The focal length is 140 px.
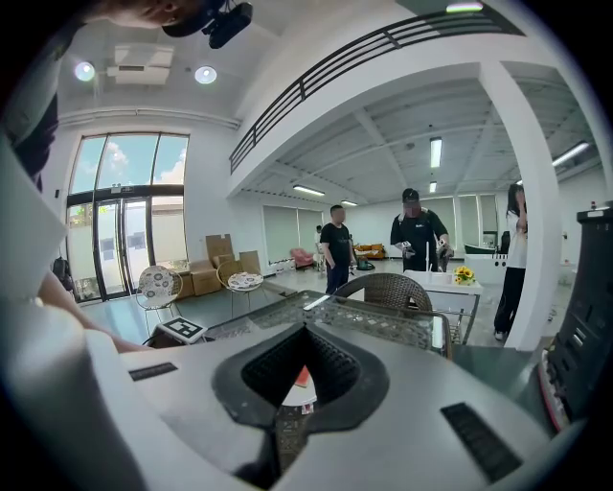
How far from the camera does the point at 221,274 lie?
116.38 inches

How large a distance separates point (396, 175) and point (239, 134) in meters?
4.570

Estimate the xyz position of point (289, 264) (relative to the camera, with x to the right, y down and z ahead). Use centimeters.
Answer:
(-64.0, 47.3, 525.2)

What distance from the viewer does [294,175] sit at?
3.069 metres

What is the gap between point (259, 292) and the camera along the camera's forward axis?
8.697ft

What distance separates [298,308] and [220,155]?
4805 millimetres

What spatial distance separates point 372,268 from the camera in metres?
4.289

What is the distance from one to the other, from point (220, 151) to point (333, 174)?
334.1 cm

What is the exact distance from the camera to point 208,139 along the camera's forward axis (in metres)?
3.055

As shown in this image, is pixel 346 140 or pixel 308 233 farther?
pixel 308 233

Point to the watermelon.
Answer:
(300,377)

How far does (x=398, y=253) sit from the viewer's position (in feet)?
16.909

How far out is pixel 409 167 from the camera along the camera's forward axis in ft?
9.435

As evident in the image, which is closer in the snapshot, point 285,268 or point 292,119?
point 292,119

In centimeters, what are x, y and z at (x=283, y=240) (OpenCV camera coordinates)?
(-85.8, -40.9, 528.8)

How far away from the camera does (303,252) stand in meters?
5.481

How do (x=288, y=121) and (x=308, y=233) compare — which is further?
(x=308, y=233)

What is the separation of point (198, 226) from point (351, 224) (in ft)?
19.085
